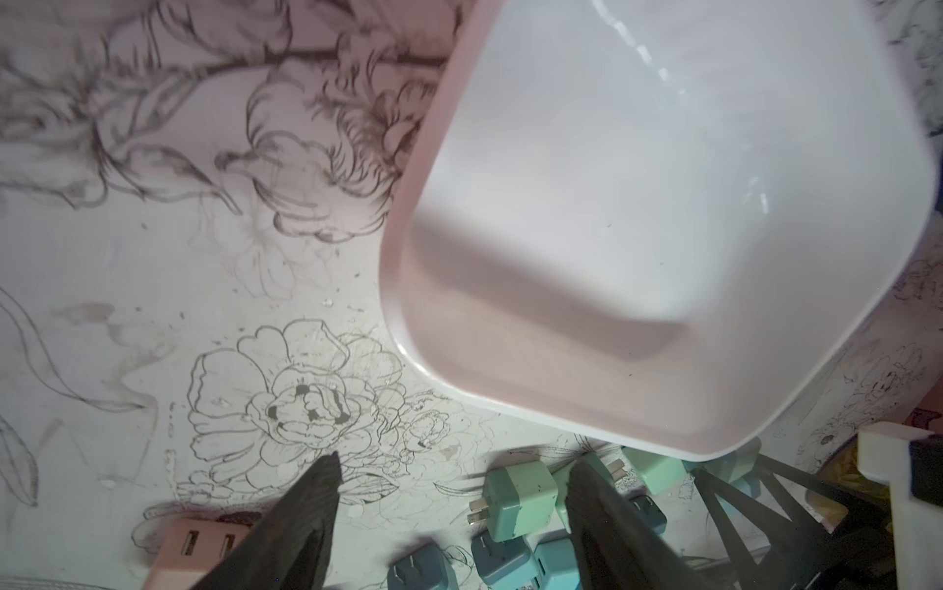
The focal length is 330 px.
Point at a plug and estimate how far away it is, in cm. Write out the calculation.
Pixel: (515, 507)
Edge pixels: (471, 511), (557, 491)
Size in the image = √((557 − 471)² + (511 − 491)²) = 88 px
Actual size ≈ 6.2 cm
Depth = focal length × actual size / size in the image = 330 × 6.2 / 88 = 23.2 cm
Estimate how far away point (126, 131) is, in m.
0.115
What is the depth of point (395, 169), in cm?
14.4
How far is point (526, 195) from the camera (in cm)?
16.4
